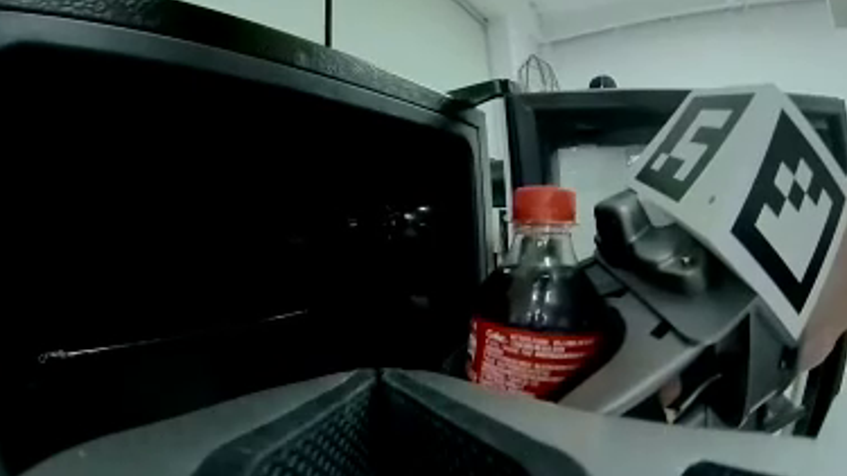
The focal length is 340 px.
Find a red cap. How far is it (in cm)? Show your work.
Position in the image: (536, 204)
Endpoints: (513, 205), (577, 205)
Span in the image = 577 − 513 = 64 px
Real span ≈ 2.8 cm
Distance = focal length × real span ÷ span in the image = 340 × 2.8 ÷ 64 = 14.9 cm
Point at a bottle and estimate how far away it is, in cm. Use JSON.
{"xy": [540, 332], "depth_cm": 11.7}
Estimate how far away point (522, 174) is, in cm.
25.6
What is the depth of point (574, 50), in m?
2.637
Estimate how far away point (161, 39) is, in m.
0.124
